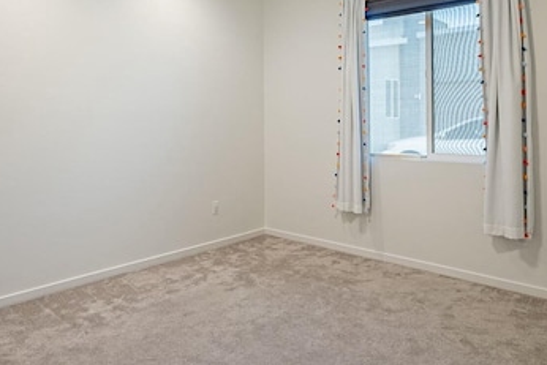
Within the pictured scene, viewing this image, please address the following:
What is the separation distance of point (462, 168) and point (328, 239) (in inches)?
56.1

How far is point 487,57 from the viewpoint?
11.0 ft

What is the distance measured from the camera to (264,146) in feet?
16.1

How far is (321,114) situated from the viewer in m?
4.43

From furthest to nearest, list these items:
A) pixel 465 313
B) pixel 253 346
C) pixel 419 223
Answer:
pixel 419 223
pixel 465 313
pixel 253 346

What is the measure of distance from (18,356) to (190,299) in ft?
3.67

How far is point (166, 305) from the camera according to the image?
3126mm

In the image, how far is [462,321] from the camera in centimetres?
302

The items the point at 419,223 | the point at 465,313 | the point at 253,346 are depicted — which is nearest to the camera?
the point at 253,346

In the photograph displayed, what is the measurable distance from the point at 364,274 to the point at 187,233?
5.11ft

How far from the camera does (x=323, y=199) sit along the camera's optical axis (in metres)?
4.52

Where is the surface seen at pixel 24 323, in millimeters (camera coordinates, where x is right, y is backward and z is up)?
(-1519, -2812, -842)

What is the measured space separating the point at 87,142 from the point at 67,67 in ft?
1.92

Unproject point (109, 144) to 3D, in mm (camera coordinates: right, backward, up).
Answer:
(-1295, -3517, 304)

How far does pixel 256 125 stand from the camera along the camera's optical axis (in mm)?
4799

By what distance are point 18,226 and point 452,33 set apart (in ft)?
11.6

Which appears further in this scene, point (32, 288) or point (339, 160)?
point (339, 160)

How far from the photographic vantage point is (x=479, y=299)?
11.1 feet

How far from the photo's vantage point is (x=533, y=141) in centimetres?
329

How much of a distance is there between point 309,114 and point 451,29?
148cm

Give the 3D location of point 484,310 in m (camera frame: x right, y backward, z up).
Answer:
(1.33, -3.19, -0.79)

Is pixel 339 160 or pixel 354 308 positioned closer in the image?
pixel 354 308
